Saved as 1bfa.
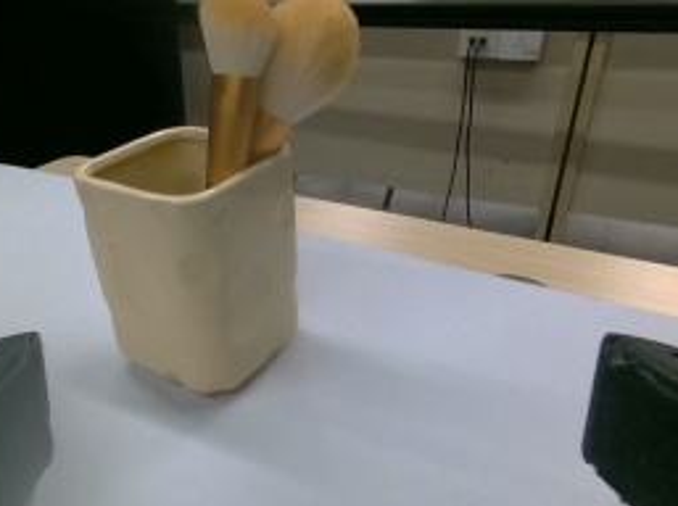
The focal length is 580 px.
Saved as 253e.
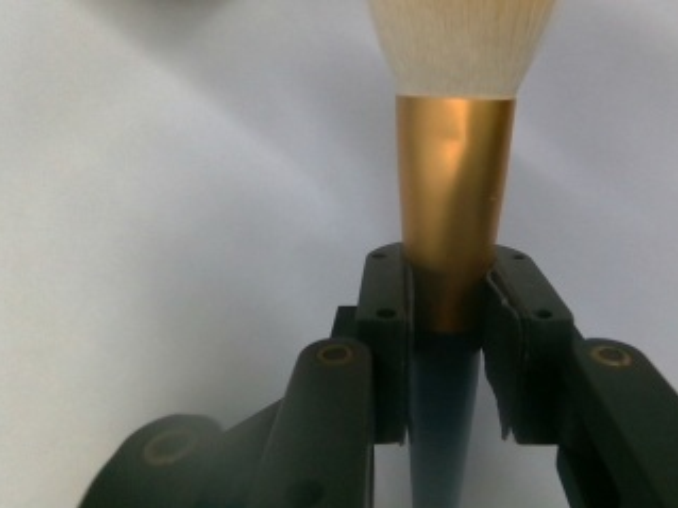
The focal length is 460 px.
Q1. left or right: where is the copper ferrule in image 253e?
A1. Right.

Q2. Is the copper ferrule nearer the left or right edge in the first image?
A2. Left.

